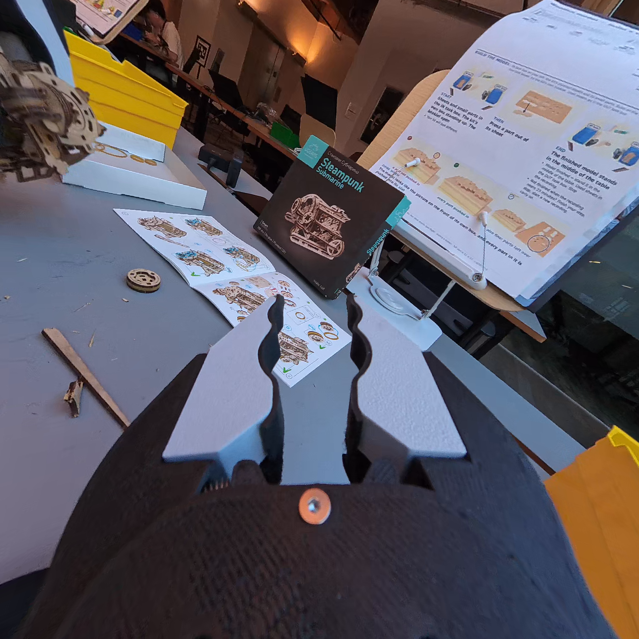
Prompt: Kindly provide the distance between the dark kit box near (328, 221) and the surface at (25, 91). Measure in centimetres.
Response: 30 cm

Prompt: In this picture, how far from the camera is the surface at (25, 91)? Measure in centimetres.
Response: 17 cm

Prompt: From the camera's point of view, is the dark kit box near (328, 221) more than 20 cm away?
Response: yes

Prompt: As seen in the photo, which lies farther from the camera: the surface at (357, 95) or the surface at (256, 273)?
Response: the surface at (357, 95)

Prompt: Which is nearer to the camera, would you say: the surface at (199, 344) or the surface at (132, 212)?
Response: the surface at (199, 344)

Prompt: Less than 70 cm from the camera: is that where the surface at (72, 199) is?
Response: yes

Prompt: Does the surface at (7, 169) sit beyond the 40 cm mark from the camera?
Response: no

